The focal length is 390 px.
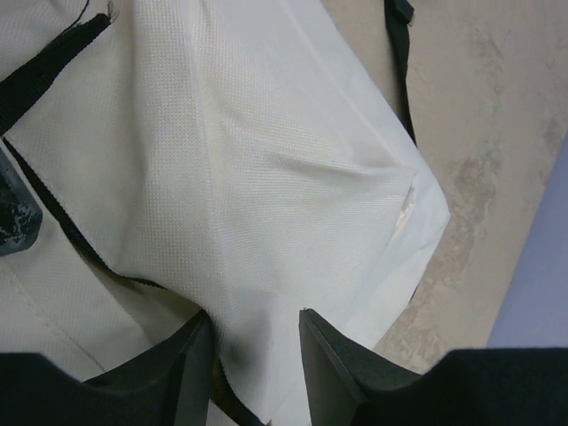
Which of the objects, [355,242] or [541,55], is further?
[541,55]

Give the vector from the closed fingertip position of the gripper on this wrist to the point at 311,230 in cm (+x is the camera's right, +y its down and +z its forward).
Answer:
(2.1, -3.0, 2.1)

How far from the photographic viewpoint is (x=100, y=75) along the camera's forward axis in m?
0.124

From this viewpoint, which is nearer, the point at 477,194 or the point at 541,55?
the point at 477,194

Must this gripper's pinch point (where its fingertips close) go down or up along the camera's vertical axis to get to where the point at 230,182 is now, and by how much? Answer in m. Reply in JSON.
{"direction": "up", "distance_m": 0.049}

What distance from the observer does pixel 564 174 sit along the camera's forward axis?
1.868ft

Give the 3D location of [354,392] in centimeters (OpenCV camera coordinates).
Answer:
(1.1, 2.9, 6.1)

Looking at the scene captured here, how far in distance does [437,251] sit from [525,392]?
0.396m

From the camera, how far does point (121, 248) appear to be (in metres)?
0.127

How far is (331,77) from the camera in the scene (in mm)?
201

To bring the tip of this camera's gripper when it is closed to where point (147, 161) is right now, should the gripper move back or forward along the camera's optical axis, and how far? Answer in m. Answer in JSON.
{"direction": "back", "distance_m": 0.025}

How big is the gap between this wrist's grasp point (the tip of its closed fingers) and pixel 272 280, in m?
0.016

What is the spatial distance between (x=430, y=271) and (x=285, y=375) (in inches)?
10.58

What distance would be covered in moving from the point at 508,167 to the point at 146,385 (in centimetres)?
50.2

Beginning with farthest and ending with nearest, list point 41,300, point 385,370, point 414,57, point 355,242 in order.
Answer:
point 414,57, point 355,242, point 41,300, point 385,370

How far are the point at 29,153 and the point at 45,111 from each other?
0.014 m

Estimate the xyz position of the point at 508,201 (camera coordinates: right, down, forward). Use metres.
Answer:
(0.271, -0.013, 0.477)

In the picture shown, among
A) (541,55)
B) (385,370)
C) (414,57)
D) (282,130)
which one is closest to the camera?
(385,370)

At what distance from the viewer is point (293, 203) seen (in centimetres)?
15.6

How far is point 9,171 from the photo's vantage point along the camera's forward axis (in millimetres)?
95

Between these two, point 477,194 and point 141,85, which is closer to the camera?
point 141,85

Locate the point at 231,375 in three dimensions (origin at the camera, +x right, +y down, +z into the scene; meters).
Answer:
(-0.021, 0.066, 0.154)

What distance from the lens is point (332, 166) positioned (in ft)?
0.523

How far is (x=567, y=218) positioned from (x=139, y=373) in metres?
0.617

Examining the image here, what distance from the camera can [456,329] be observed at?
439mm

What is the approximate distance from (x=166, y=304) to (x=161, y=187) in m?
0.046

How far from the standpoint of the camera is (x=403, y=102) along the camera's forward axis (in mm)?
349
